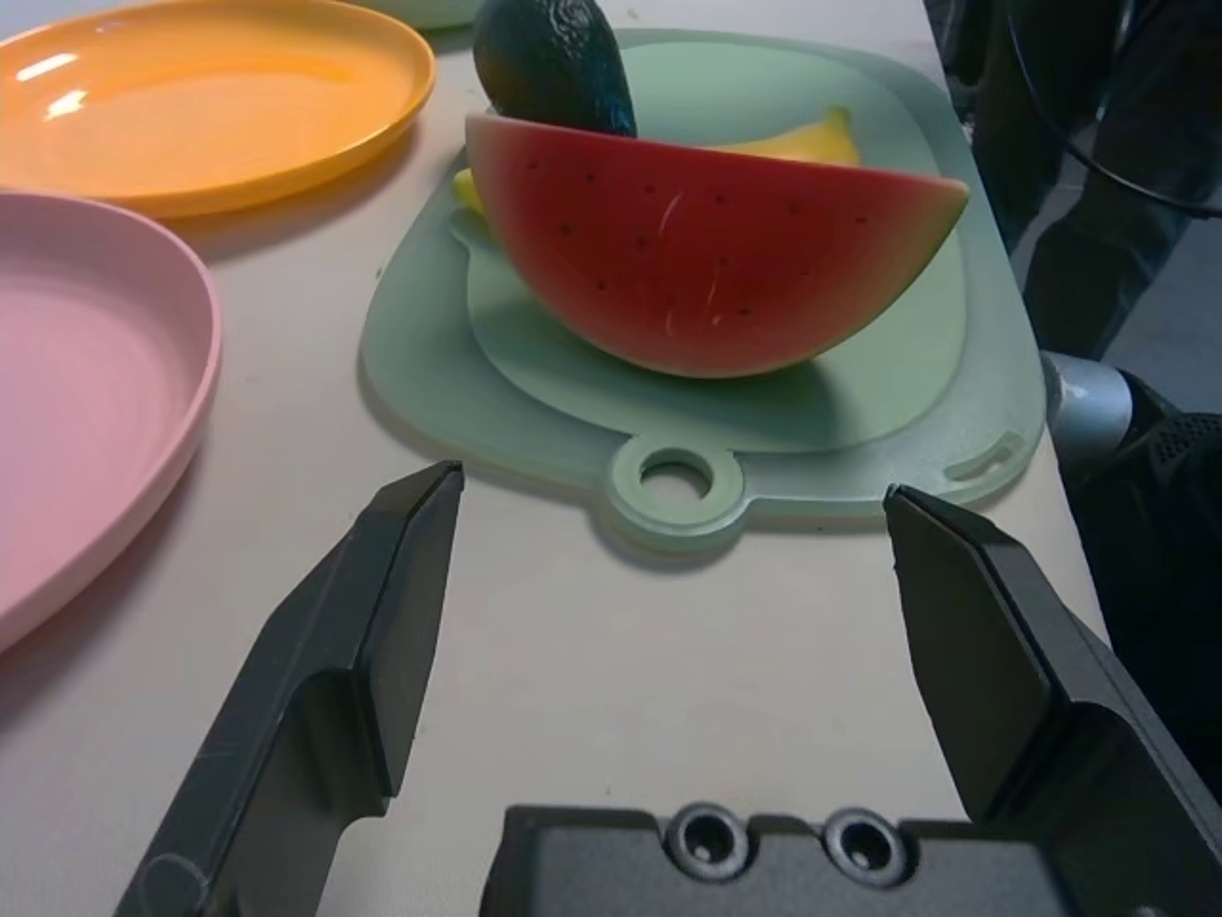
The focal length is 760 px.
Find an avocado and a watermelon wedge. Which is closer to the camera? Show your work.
Avocado: at (548, 65), depth ~ 27.4 cm
Watermelon wedge: at (697, 262), depth ~ 20.4 cm
Compare the depths: 20.4 < 27.4
Answer: watermelon wedge
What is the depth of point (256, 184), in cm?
28.1
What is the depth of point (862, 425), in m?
0.218
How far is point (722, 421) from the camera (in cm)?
21.9
